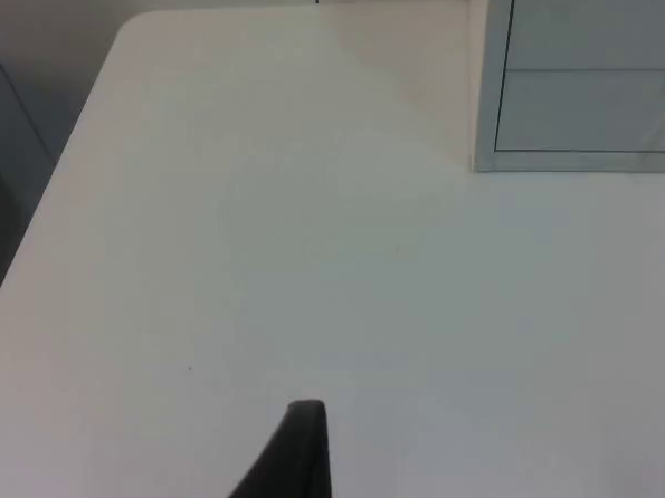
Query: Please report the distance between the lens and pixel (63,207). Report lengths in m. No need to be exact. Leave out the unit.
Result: 0.58
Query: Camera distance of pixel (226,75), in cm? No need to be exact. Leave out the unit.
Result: 69
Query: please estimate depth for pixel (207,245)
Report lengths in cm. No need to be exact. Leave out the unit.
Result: 54
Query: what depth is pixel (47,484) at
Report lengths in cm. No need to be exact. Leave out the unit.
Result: 42
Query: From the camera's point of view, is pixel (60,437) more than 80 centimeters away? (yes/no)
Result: no
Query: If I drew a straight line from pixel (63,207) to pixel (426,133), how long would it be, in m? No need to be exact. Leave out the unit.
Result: 0.32
